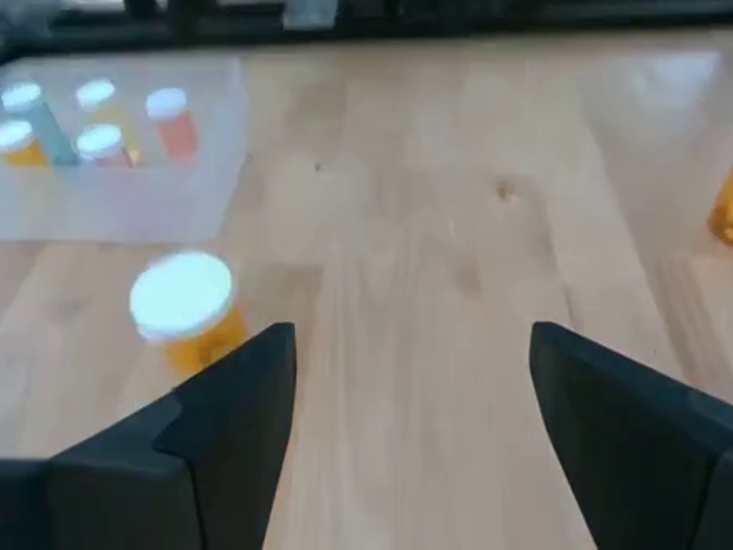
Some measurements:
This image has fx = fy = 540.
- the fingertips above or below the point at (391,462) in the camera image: above
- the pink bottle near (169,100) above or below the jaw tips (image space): above
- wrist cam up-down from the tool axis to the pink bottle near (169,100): up: 31 mm
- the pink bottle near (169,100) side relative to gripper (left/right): left
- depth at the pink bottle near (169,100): 350 mm
